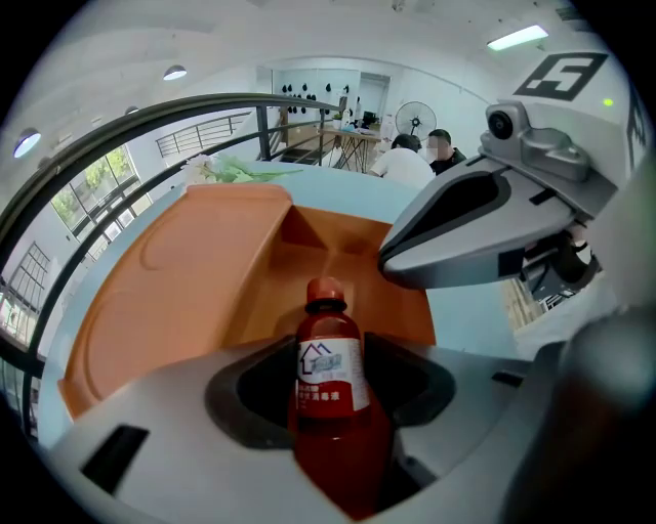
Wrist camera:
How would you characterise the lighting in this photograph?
Bright and indoor, with some daylight.
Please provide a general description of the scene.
A gripper holds an item in the foreground, above a light blue surface bearing an open container, while another robotic gripper extends in from the right. The setting is a bright, white-walled room with dark metal railings and large windows on the left. Two people are visible in the background near a table and a fan.
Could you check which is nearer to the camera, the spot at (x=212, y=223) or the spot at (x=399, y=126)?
The spot at (x=212, y=223), I think.
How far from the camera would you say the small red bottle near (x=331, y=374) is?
Somewhere near 74mm.
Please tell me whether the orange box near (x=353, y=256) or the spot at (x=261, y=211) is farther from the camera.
The orange box near (x=353, y=256) is further.
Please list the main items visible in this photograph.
Red bottle, orange box, grippers, railing, flower, fan, table, people.
